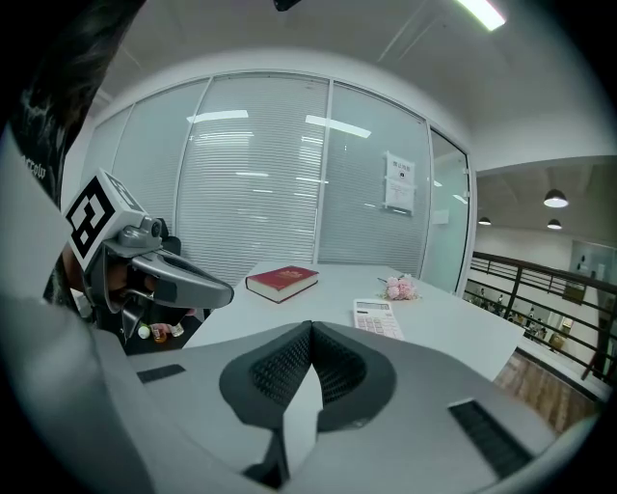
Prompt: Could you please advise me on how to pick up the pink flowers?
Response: Please grip them gently by the stems, so the petals aren't crushed.

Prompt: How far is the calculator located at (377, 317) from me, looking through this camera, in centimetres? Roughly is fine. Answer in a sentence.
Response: The camera is 37 centimeters from the calculator located at (377, 317).

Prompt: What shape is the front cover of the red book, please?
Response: It's rectangular.

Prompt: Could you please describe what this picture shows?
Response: A gripper's-eye view shows a white table holding a red book, a calculator and some pink flowers, with a second gripper on the left and glass partitions behind.

